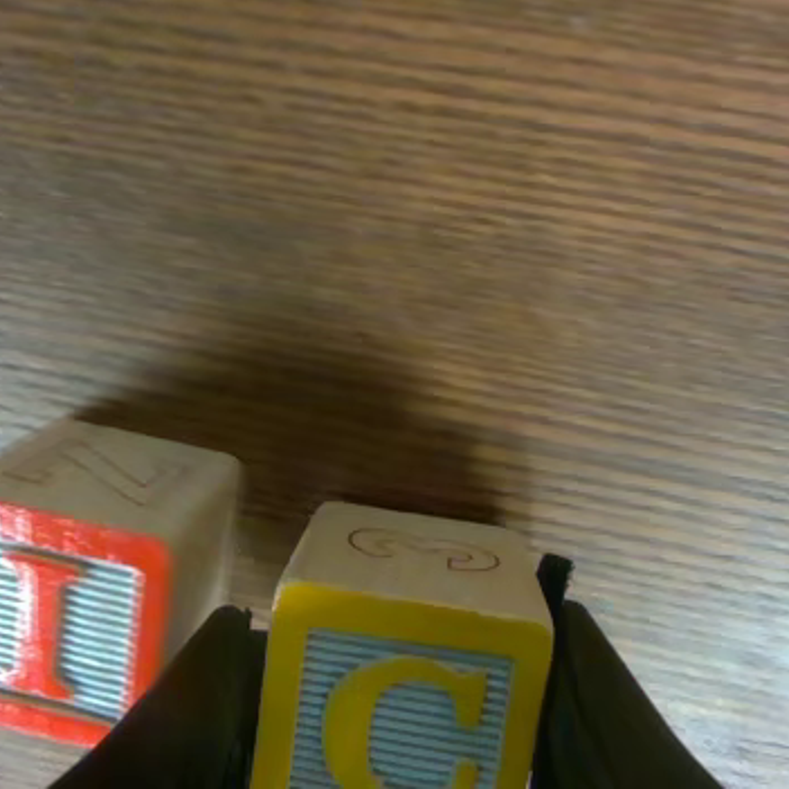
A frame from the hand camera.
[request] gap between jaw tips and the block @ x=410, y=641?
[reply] 0.9 in.
